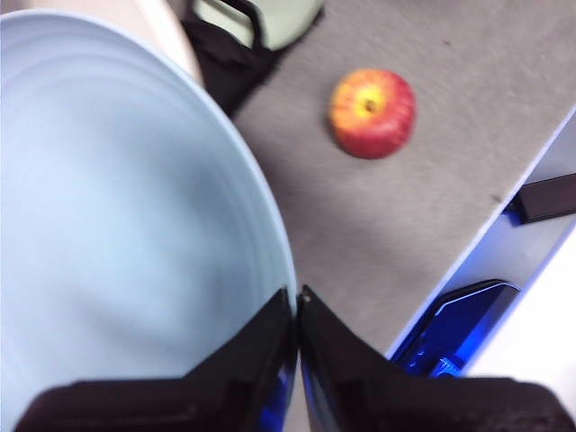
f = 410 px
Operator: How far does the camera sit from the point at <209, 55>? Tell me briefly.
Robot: The point at <209, 55> sits about 39.2 cm away.
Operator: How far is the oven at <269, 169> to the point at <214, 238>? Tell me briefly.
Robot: I don't see the oven anywhere in the frame.
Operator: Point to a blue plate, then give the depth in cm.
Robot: <126, 225>, 17.6 cm
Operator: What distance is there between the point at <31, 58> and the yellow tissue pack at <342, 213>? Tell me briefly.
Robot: This image doesn't seem to have a yellow tissue pack in it.
